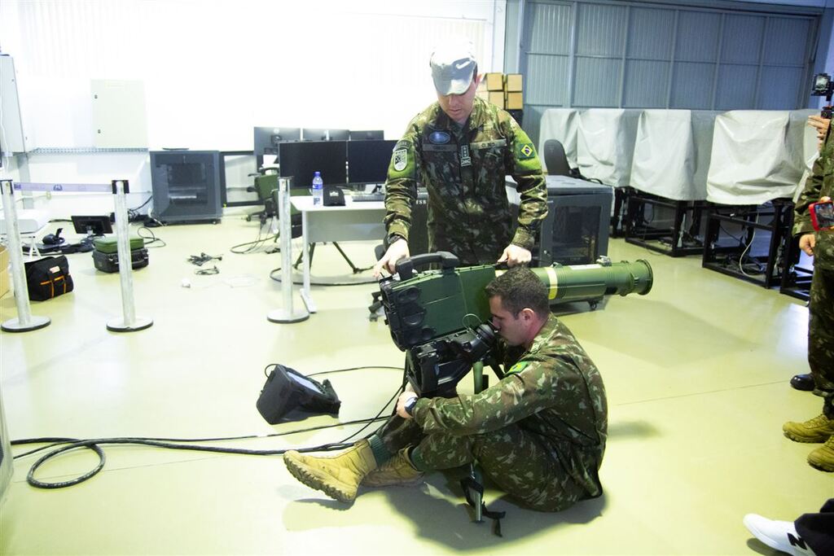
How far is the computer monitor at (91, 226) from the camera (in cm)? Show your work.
Opposite edges: (73, 225), (112, 225)
Actual span ≈ 32.9 cm
Apparent span = 112 − 73 = 39 px
Focal length ≈ 610 px
Depth = focal length × actual span / apparent span = 610 × 32.9 / 39 = 514.6 cm
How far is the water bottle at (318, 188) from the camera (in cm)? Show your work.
Opposite edges: (317, 171), (317, 206)
Actual span ≈ 25.2 cm
Apparent span = 206 − 171 = 35 px
Depth = focal length × actual span / apparent span = 610 × 25.2 / 35 = 439.2 cm
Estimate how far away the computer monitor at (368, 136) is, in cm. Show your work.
Opposite edges: (349, 135), (384, 135)
Actual span ≈ 34.6 cm
Apparent span = 384 − 349 = 35 px
Depth = focal length × actual span / apparent span = 610 × 34.6 / 35 = 603.0 cm
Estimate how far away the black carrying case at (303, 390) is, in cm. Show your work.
Opposite edges: (256, 400), (340, 401)
Actual span ≈ 37.2 cm
Apparent span = √((340 − 256)² + (401 − 400)²) = 84 px
Depth = focal length × actual span / apparent span = 610 × 37.2 / 84 = 270.1 cm
